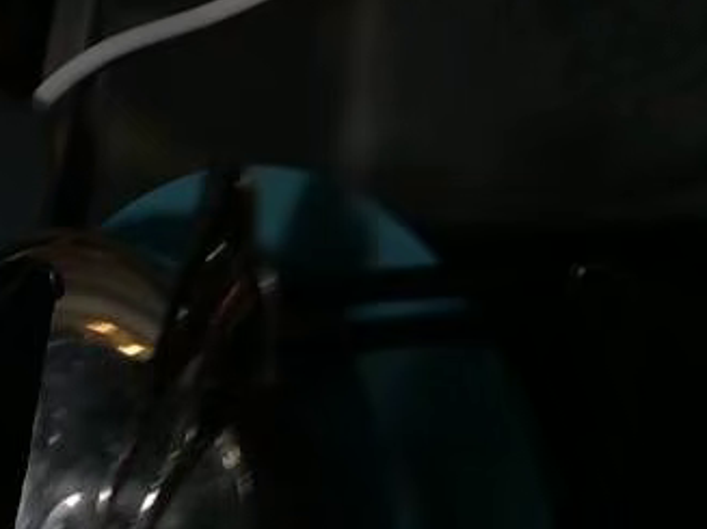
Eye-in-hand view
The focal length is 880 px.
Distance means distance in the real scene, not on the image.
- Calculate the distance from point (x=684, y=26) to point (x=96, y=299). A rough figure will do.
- approximately 0.33 meters
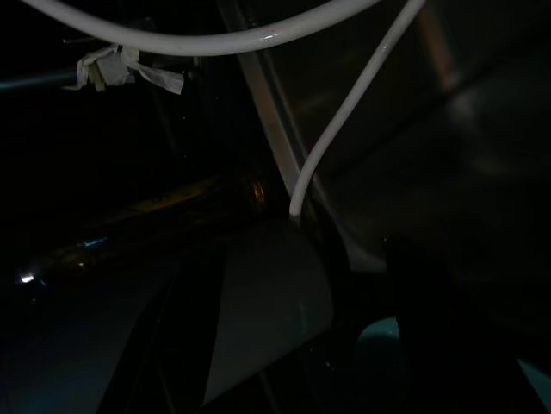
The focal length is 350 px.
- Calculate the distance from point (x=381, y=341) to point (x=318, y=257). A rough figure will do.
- approximately 0.08 meters
